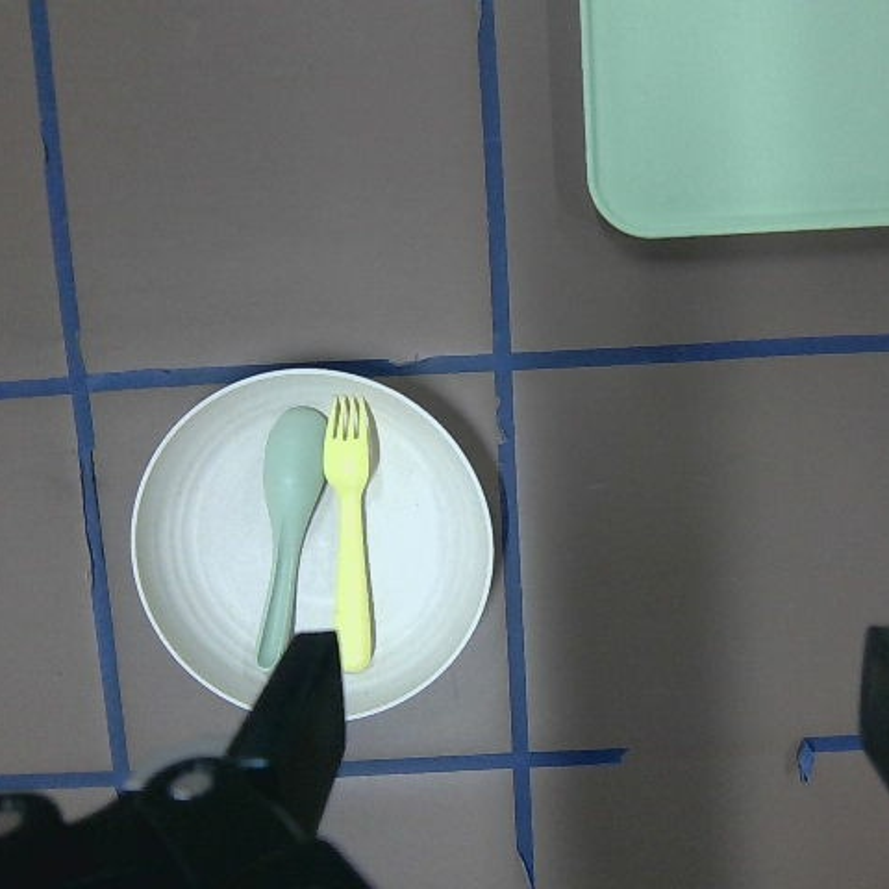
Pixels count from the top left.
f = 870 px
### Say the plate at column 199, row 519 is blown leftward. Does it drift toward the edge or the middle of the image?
the edge

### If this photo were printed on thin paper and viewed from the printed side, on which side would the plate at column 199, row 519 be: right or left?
left

